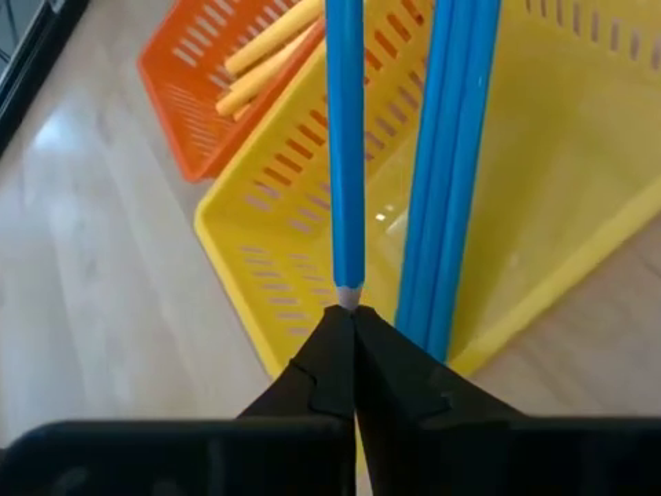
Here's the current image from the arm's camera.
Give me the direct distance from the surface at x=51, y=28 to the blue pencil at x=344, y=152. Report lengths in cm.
55.1

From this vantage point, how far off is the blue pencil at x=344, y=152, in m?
0.098

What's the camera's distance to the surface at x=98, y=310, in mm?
314

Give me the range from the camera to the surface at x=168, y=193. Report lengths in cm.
29.5

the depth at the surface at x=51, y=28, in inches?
19.2

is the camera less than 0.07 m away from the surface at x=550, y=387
no

